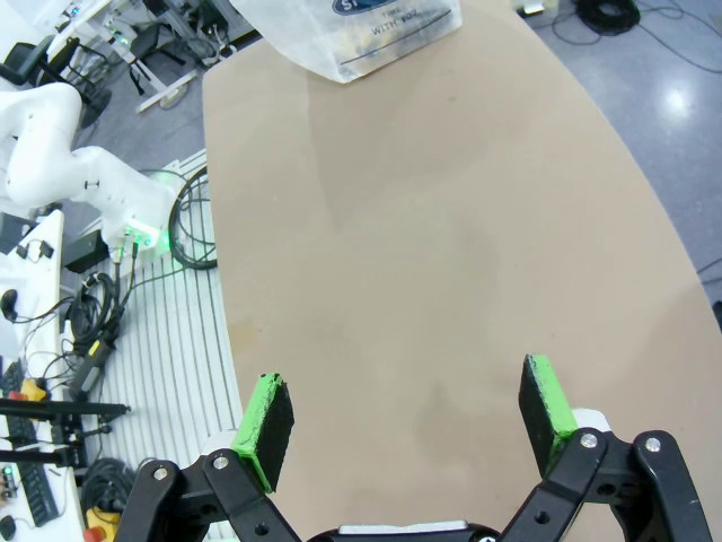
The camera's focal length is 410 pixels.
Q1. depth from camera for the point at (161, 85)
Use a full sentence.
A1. From the viewpoint of this photo, the point at (161, 85) is 4.1 feet away.

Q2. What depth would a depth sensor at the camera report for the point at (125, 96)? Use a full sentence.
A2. Looking through the camera, the point at (125, 96) is about 4.5 feet away.

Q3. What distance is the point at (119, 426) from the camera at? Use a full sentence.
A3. The z-distance from the camera to the point at (119, 426) is 2.3 feet.

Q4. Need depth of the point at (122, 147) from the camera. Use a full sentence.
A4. From the viewpoint of this photo, the point at (122, 147) is 4.2 feet away.

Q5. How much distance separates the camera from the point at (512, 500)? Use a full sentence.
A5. The distance from the camera to the point at (512, 500) comes out to 1.1 feet.

